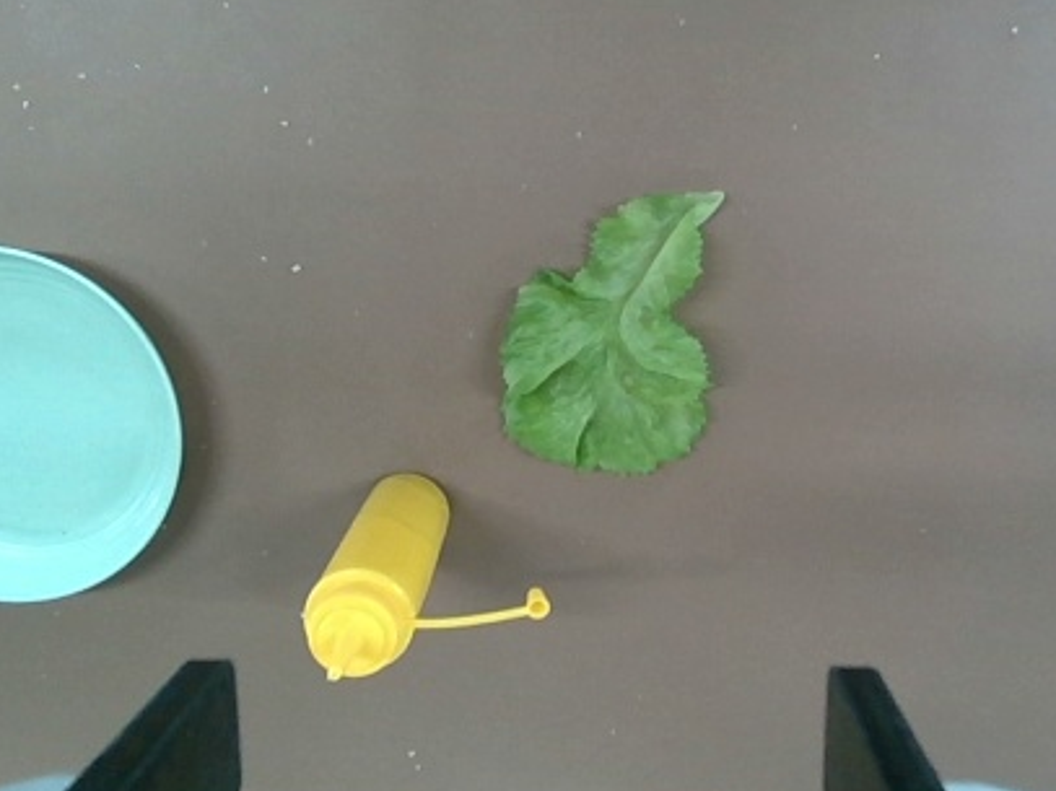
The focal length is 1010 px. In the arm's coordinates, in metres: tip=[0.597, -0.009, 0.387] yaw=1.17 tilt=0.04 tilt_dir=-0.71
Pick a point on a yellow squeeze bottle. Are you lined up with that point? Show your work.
Yellow squeeze bottle: pixel (361, 608)
Going straight down, the gripper lands at: (590, 331)
Error right in the picture ≈ -0.094 m
Error up in the picture ≈ -0.096 m
Picture right, in the arm's axes = (cos(yaw), sin(yaw)) = (cos(1.17), sin(1.17)) = (0.390, 0.921)
Picture up, in the arm's axes = (-sin(yaw), cos(yaw)) = (-0.921, 0.390)
Move = error right · picture right + error up · picture up = -0.094 · (0.390, 0.921) + (-0.096) · (-0.921, 0.390) = (0.052, -0.124) m
New position = tip + move = (0.597, -0.009) + (0.052, -0.124) = (0.649, -0.133) m
Length of the move = √(0.052² + (-0.124)²) = 0.134 m
Lined up (within 0.02 m)? 0.134 ≥ 0.02, so no
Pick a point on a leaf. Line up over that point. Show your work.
Leaf: pixel (605, 372)
Going straight down, the gripper lands at: (590, 331)
Error right in the picture ≈ 0.008 m
Error up in the picture ≈ -0.022 m
Picture right, in the arm's axes = (cos(yaw), sin(yaw)) = (cos(1.17), sin(1.17)) = (0.390, 0.921)
Picture up, in the arm's axes = (-sin(yaw), cos(yaw)) = (-0.921, 0.390)
Move = error right · picture right + error up · picture up = 0.008 · (0.390, 0.921) + (-0.022) · (-0.921, 0.390) = (0.023, -0.001) m
New position = tip + move = (0.597, -0.009) + (0.023, -0.001) = (0.620, -0.010) m
Length of the move = √(0.023² + (-0.001)²) = 0.023 m
Lined up already (within 0.02 m)? 0.023 ≥ 0.02, so no
